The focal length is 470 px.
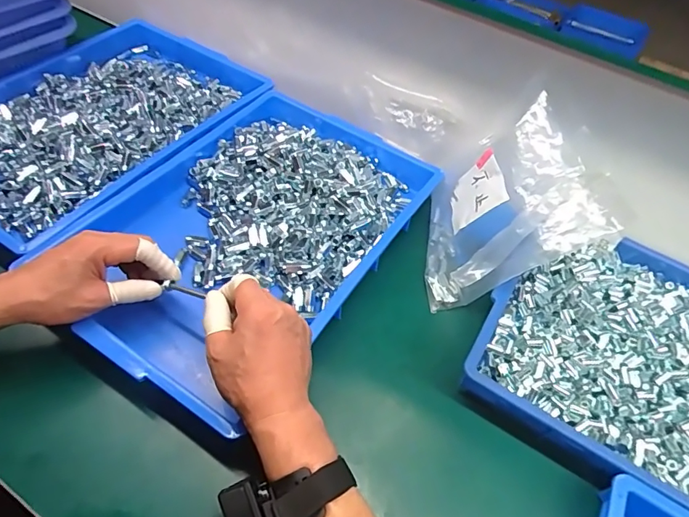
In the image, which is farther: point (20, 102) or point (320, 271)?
point (20, 102)

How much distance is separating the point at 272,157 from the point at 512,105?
29.5 centimetres

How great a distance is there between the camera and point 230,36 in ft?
2.48

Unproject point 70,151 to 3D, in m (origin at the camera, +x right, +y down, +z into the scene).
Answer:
(-0.334, -0.131, 0.564)

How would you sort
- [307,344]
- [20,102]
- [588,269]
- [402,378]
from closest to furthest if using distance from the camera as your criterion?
[307,344] < [402,378] < [588,269] < [20,102]

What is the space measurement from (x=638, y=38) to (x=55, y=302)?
2496 millimetres

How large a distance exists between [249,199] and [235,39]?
342 mm

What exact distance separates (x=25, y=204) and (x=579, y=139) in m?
0.62

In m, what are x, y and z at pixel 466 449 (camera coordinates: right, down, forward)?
(0.115, 0.180, 0.446)

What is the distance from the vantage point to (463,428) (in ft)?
1.50

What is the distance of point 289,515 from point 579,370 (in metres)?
0.32

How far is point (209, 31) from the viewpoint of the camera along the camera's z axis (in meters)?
0.77

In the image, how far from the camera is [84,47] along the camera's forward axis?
71.0 cm

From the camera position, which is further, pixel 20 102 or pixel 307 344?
pixel 20 102

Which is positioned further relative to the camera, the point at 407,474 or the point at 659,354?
the point at 659,354

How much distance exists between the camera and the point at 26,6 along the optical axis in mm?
608

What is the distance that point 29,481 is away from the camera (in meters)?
0.39

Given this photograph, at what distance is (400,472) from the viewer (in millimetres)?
424

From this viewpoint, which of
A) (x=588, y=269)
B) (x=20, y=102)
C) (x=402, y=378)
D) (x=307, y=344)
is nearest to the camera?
(x=307, y=344)

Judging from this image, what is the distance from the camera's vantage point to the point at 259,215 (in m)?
0.56

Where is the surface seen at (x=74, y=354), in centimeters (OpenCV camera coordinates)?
(-26.6, 9.4, 46.0)

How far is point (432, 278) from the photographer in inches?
21.67

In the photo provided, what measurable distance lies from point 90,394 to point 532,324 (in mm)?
449
